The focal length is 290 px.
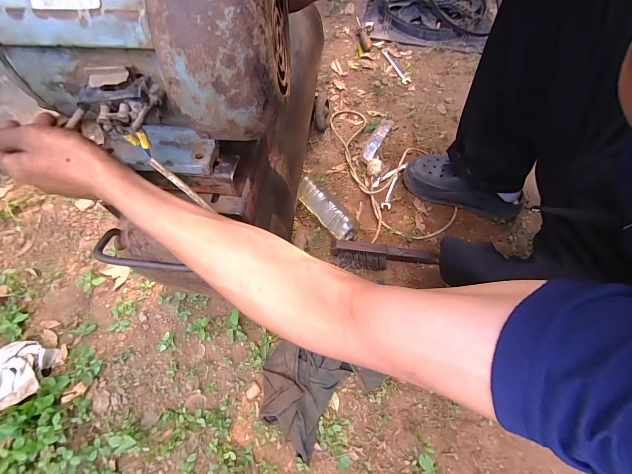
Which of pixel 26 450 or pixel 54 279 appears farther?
pixel 54 279

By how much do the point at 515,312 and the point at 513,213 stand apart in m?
0.61

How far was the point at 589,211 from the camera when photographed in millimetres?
332

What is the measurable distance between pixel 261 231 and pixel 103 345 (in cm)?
49.7

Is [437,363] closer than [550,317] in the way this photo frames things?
No

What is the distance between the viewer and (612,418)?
4.63 inches

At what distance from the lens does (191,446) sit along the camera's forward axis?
478mm

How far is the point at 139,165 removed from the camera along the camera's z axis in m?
0.30

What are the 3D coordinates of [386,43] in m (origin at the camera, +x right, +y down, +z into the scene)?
(0.252, -0.686, 1.022)

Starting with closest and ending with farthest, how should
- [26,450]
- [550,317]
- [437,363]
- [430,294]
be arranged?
[550,317] < [437,363] < [430,294] < [26,450]

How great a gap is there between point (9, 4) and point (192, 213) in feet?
0.60

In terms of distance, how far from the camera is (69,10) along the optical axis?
0.20 metres

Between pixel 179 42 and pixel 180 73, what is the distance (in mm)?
19

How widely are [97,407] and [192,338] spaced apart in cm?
17.8

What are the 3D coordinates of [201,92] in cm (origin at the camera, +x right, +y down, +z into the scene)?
(-8.6, -10.9, 21.6)

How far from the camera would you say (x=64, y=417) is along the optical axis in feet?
1.56

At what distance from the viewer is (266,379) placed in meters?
0.52

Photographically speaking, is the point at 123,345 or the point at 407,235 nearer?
the point at 123,345

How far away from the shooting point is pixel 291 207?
0.46 m

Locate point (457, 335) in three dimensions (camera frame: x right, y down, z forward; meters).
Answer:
(0.079, 0.055, 0.160)

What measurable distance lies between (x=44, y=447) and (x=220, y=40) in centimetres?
63.1

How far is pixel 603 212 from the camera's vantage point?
0.32 metres

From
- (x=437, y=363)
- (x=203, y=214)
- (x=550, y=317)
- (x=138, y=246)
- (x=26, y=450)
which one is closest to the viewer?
(x=550, y=317)
